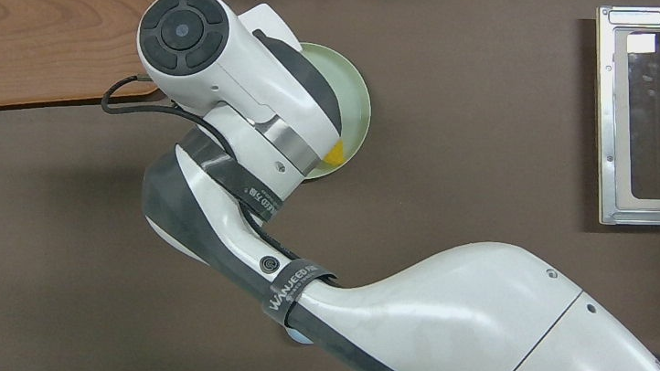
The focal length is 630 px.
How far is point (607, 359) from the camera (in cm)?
36.7
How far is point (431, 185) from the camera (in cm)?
84.7
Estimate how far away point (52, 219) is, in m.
0.84
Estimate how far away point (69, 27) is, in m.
0.85
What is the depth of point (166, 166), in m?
0.50
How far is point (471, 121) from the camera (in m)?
0.85
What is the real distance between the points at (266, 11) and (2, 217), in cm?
49.1
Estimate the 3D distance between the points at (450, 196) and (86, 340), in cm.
51.7
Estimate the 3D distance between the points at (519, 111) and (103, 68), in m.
0.57
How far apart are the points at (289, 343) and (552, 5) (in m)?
0.58
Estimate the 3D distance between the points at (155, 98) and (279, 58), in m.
0.40
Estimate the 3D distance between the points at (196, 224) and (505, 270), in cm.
22.7
